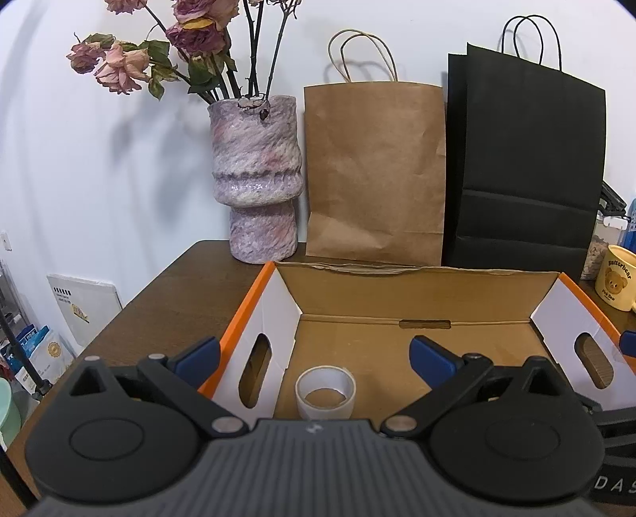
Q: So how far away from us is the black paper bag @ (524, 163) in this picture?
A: roughly 0.305 m
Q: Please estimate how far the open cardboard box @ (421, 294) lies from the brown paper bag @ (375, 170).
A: roughly 0.193 m
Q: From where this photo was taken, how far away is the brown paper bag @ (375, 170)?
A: roughly 0.391 m
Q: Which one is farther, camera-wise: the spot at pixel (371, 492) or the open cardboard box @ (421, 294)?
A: the open cardboard box @ (421, 294)
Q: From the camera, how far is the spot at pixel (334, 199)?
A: roughly 0.430 m
